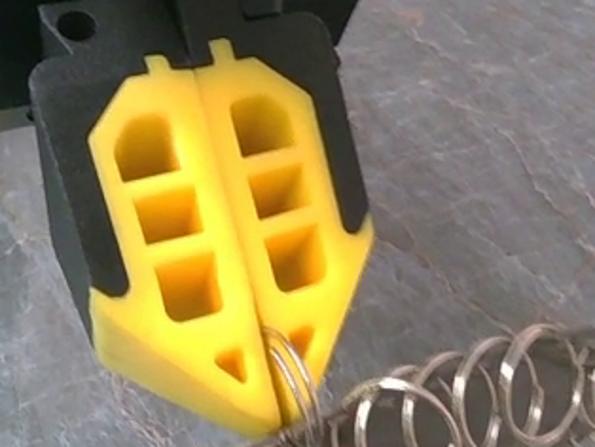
Please determine whether the spot at pixel column 436, row 307 is closer to the camera than the spot at pixel column 298, row 33. True or false? False.
What distance separates the spot at pixel column 150, row 65 from the camera? Approximately 126 mm.
what depth is the spot at pixel column 520, row 86 at Estimated at 452 mm.
What distance separates the spot at pixel column 359, row 188 from the camera? About 136 mm.
Does the spot at pixel column 266, row 218 lie beyond 60 mm of the camera? True or false? True.
What's the camera depth reading for the spot at pixel column 72, row 250? That's 121 mm.
